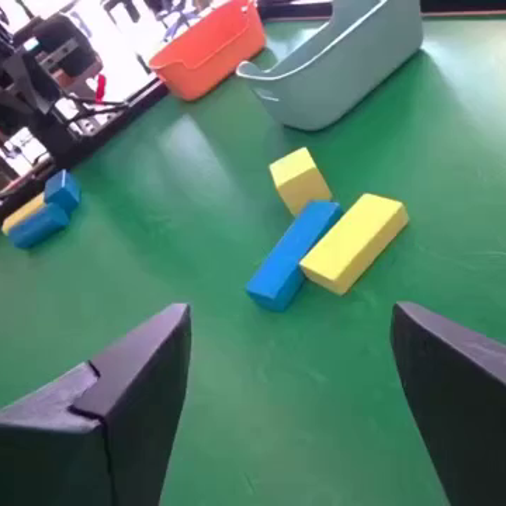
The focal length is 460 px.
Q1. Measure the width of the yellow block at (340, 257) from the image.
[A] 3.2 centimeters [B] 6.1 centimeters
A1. A

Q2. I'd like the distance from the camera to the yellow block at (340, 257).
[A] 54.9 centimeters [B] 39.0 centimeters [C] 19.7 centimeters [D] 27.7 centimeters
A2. D

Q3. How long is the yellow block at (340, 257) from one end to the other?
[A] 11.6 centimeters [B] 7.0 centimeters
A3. B

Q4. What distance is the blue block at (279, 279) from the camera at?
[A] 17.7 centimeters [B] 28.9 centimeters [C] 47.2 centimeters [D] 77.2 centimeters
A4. B

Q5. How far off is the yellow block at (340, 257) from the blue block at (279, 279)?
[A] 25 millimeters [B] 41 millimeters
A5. B

